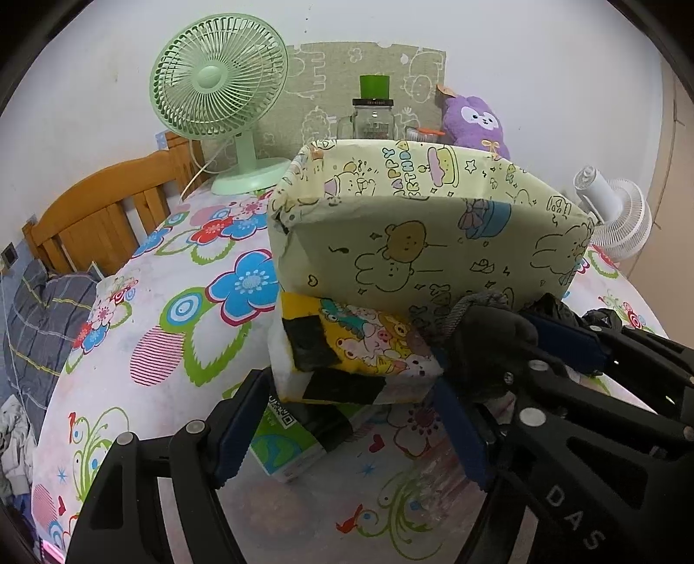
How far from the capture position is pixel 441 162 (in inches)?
8.78

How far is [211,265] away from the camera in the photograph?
0.821ft

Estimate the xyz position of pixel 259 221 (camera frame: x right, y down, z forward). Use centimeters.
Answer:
(-11.5, -10.5, 31.7)

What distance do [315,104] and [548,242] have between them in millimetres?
552

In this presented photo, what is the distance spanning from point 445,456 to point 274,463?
8.8cm

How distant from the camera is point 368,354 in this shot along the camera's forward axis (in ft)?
0.367

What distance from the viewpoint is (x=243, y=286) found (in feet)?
0.732

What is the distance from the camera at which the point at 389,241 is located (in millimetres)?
118

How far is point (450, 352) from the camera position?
0.118 metres

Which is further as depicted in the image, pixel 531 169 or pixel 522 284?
pixel 531 169

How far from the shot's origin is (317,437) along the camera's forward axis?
0.364 ft

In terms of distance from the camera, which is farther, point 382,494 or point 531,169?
point 531,169

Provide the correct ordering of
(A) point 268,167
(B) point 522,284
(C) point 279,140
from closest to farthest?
(B) point 522,284 < (A) point 268,167 < (C) point 279,140

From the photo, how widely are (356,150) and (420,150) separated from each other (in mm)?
62

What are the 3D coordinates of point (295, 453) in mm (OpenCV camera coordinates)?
(-24, 68, 105)

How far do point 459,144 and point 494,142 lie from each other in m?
0.077

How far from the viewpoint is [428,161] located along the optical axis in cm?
22.3
